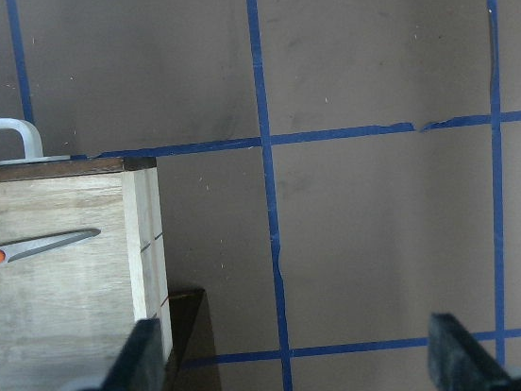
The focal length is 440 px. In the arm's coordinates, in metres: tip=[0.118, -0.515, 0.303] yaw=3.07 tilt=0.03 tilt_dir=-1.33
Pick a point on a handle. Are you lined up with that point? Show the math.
Handle: at (32, 141)
Going straight down, the gripper lands at: (276, 199)
Offset right in the image ≈ -0.176 m
Offset up in the image ≈ 0.069 m
Image right, in the arm's axes = (cos(yaw), sin(yaw)) = (cos(3.07), sin(3.07)) = (-0.997, 0.072)
Image up, in the arm's axes = (-sin(yaw), cos(yaw)) = (-0.072, -0.997)
Move = offset right · image right + offset up · image up = -0.176 · (-0.997, 0.072) + 0.069 · (-0.072, -0.997) = (0.171, -0.081) m
Target = tip + move = (0.118, -0.515) + (0.171, -0.081) = (0.289, -0.596) m
Length of the move = √(0.171² + (-0.081)²) = 0.189 m
Lined up (within 0.02 m)? 0.189 ≥ 0.02, so no
